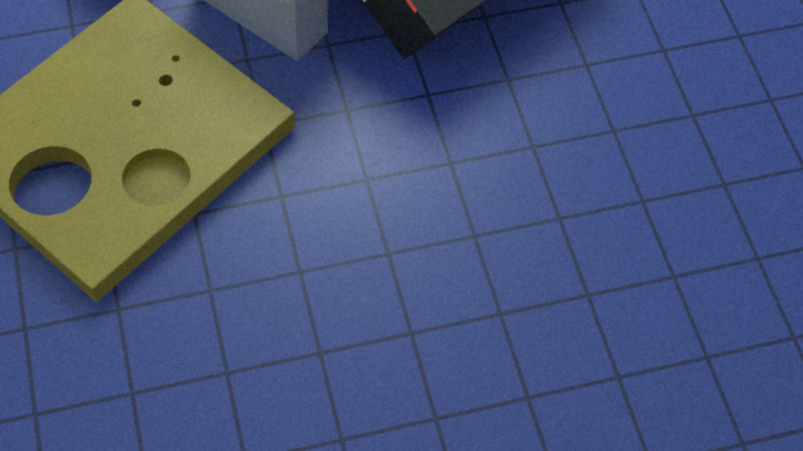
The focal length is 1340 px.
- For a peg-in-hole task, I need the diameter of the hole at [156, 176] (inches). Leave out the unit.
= 1.4
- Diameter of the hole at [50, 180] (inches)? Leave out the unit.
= 1.7
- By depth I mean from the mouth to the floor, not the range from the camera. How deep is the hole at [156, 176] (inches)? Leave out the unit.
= 0.3
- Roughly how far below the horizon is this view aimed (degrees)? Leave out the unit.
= 60
